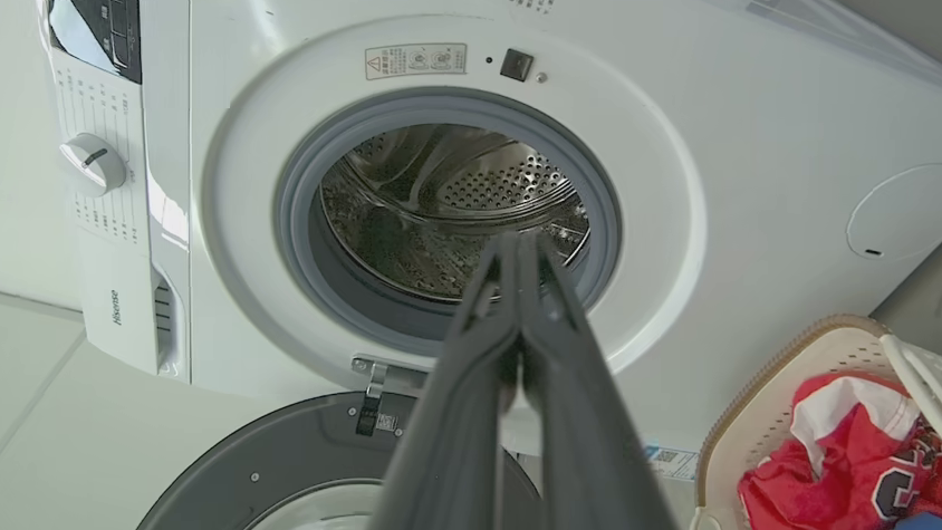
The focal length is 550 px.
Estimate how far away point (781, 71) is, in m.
0.422
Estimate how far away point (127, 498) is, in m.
1.014
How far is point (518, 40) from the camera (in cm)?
42.4
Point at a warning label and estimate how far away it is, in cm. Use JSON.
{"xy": [419, 58], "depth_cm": 43.5}
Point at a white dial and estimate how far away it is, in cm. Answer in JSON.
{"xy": [92, 159], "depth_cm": 47.6}
